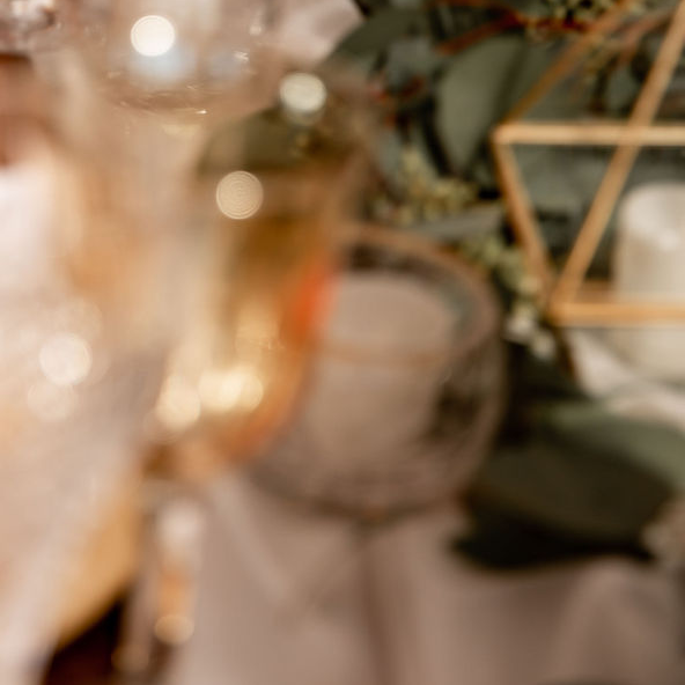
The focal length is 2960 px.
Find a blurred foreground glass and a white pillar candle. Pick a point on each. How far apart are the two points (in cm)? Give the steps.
Blurred foreground glass: pixel (5, 359), depth ≈ 82.0 cm
White pillar candle: pixel (376, 369), depth ≈ 88.6 cm
Offset across the image ≈ 11.0 cm
Depth offset = 88.6 − 82.0 = 6.6 cm
Total distance = √(offset across the image² + depth offset²) = √(11.0² + 6.6²) = 12.8 cm
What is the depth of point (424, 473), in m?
0.893
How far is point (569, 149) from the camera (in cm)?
99.9
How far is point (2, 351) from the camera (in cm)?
82.2
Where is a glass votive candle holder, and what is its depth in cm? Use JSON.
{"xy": [392, 383], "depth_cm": 89.0}
